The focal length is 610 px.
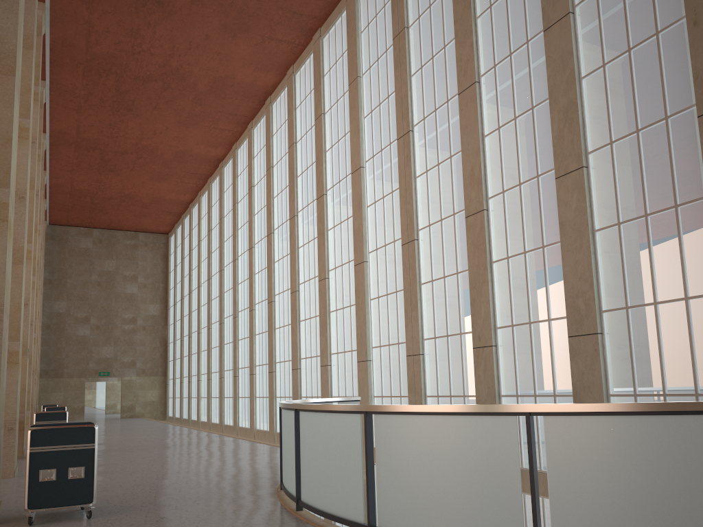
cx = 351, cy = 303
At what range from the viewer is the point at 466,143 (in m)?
16.4

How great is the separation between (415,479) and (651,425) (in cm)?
278

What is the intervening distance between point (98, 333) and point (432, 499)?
175ft

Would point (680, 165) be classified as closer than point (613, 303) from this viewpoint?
Yes

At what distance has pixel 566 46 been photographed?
13242 mm

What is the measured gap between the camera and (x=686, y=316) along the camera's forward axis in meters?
10.6

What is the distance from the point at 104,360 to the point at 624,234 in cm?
5130

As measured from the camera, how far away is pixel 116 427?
38815 mm

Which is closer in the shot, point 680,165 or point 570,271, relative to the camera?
point 680,165

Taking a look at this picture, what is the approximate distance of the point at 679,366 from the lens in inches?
424

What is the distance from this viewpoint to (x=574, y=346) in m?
12.7

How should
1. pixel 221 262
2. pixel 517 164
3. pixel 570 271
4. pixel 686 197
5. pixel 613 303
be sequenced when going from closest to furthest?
pixel 686 197
pixel 613 303
pixel 570 271
pixel 517 164
pixel 221 262

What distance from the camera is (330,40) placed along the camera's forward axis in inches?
995

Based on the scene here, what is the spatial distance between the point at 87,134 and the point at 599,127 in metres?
31.8

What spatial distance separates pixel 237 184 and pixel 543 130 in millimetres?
26117

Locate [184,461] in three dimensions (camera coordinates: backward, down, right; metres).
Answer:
(-18.13, 4.72, -4.99)

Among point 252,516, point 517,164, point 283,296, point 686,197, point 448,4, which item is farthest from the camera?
point 283,296

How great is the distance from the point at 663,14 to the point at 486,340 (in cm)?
788

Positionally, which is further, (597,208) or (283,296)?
(283,296)

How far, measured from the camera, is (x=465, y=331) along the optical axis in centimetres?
1637

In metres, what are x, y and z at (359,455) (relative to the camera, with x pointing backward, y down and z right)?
(-8.21, 2.05, 0.11)

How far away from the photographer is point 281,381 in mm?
29103

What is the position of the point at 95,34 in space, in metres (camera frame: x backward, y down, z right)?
(-25.98, -11.49, -10.97)
